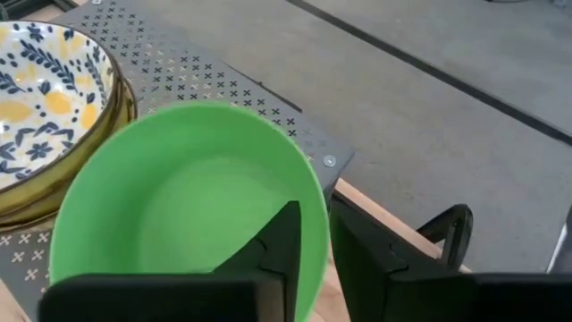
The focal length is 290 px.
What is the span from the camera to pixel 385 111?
4.708ft

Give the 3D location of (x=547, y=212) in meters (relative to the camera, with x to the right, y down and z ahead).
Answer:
(1.076, 0.201, 1.187)

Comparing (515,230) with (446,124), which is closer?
(515,230)

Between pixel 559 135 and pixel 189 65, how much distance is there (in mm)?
1795

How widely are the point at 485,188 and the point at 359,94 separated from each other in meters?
0.71

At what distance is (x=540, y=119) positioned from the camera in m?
1.43

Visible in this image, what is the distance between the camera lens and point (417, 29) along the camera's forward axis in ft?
5.78

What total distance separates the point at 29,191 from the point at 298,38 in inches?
68.56

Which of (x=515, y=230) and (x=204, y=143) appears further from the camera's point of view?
(x=515, y=230)

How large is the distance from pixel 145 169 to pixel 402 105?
58.58 inches

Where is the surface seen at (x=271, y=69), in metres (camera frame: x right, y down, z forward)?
(-0.087, -0.512, 1.573)

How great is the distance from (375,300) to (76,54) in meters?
0.23

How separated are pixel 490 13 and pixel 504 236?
150.9 centimetres

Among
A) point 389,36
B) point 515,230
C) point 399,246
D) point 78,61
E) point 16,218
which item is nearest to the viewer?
point 399,246

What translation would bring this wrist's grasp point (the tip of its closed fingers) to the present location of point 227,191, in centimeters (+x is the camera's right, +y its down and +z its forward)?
(-4.5, -0.2, 6.0)

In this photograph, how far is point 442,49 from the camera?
1673 mm

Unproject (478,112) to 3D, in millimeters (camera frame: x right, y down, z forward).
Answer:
(962, -258, 1446)

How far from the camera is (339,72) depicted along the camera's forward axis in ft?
5.13

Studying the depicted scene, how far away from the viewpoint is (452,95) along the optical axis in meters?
1.50

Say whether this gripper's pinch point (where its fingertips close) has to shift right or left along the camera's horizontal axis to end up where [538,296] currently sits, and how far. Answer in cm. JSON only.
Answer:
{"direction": "right", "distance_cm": 2.0}

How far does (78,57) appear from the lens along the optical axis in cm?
19.5

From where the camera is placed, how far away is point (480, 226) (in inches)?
45.32

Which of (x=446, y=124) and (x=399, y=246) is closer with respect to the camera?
(x=399, y=246)

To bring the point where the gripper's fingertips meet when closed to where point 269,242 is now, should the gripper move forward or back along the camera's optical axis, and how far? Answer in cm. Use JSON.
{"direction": "back", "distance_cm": 3.7}

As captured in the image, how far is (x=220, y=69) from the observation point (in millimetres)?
258

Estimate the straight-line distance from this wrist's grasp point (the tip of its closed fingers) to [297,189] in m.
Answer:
0.05

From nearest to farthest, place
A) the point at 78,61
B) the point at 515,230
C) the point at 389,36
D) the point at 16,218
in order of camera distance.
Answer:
the point at 16,218, the point at 78,61, the point at 515,230, the point at 389,36
